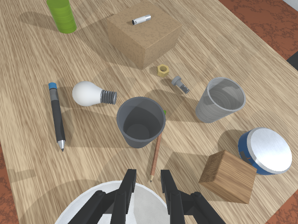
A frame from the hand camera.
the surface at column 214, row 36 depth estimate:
457 mm
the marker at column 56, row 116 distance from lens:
279 mm
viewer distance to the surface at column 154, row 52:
354 mm
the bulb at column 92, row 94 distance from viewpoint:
278 mm
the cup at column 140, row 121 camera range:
294 mm
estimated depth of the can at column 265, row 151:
278 mm
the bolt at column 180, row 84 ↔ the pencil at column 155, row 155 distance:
162 mm
